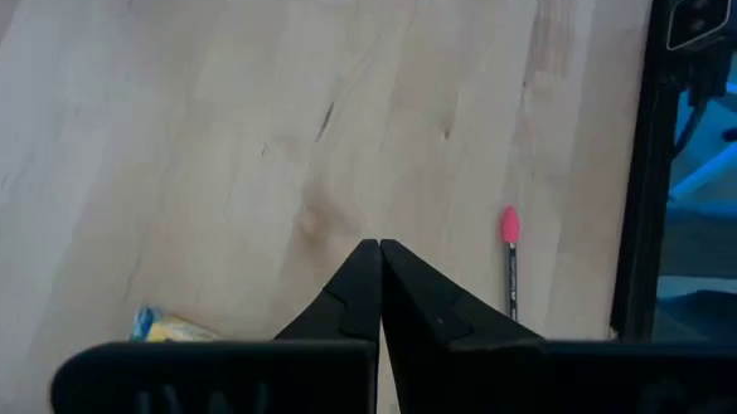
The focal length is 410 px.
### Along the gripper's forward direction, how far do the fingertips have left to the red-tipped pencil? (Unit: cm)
17.0

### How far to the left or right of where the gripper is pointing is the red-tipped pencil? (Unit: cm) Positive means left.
-11.1

